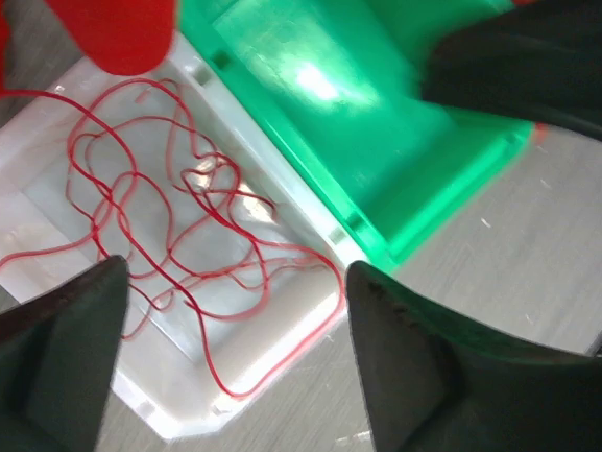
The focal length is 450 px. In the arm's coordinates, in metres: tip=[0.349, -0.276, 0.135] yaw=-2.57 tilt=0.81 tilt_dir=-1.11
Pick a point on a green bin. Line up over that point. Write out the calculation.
Green bin: pixel (315, 30)
Where the gripper would land: (214, 228)
Error right in the picture ≈ 0.058 m
Error up in the picture ≈ 0.115 m
Picture right, in the arm's axes = (cos(yaw), sin(yaw)) = (cos(-2.57), sin(-2.57)) = (-0.841, -0.541)
Picture up, in the arm's axes = (-sin(yaw), cos(yaw)) = (0.541, -0.841)
Move = error right × picture right + error up × picture up = 0.058 × (-0.841, -0.541) + 0.115 × (0.541, -0.841) = (0.013, -0.128) m
Target = tip + move = (0.349, -0.276) + (0.013, -0.128) = (0.362, -0.404) m
Distance to move = √(0.013² + (-0.128)²) = 0.129 m
Lined up already (within 0.02 m)? 0.129 ≥ 0.02, so no
